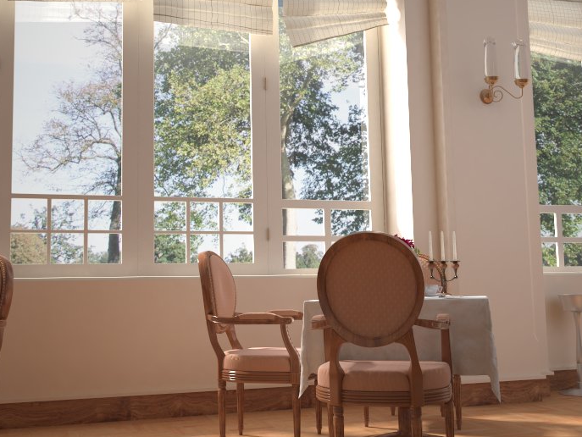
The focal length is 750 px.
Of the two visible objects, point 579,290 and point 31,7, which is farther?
point 579,290

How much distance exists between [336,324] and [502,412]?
2.11 metres

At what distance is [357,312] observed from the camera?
2.72 meters

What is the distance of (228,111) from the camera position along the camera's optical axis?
15.9 ft

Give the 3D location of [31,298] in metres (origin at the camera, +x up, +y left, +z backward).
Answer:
(-0.45, 1.45, -4.17)

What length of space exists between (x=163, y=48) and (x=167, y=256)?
4.32ft

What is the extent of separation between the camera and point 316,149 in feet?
16.5

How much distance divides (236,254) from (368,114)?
135 cm

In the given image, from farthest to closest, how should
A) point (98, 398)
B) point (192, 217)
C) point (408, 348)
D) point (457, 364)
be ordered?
1. point (192, 217)
2. point (98, 398)
3. point (457, 364)
4. point (408, 348)

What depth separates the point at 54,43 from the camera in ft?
14.8

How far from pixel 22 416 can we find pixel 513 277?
3.07m

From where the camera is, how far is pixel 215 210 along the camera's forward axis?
187 inches

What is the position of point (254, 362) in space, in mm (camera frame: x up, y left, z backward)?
(-654, 167, -3432)

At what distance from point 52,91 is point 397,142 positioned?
2230mm

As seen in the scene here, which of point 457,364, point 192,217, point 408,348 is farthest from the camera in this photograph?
point 192,217

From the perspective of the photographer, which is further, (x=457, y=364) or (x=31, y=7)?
(x=31, y=7)

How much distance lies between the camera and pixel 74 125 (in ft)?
14.7

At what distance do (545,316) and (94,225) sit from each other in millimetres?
2995

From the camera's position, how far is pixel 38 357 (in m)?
4.15

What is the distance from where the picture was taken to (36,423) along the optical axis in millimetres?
4115

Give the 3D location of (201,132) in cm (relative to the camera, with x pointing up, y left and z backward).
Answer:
(55, 57, -476)

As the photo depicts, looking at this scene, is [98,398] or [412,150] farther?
[412,150]

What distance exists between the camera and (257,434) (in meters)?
3.84
